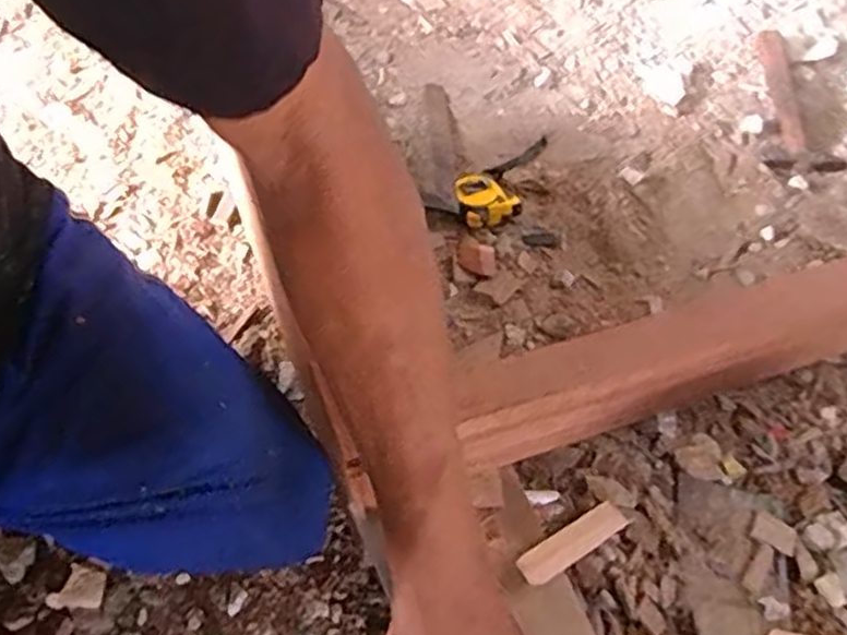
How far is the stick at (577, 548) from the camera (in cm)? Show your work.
Edges: (522, 576), (622, 511)
Real span ≈ 9.6 cm
Apparent span = √((622 − 522)² + (576 − 511)²) = 119 px
Focal length ≈ 750 px
Distance = focal length × real span ÷ apparent span = 750 × 9.6 ÷ 119 = 60.5 cm
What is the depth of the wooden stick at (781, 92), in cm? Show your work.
Edges: (765, 30), (802, 155)
Real span ≈ 18.2 cm
Apparent span = √((802 − 765)² + (155 − 30)²) = 130 px
Distance = focal length × real span ÷ apparent span = 750 × 18.2 ÷ 130 = 105.0 cm
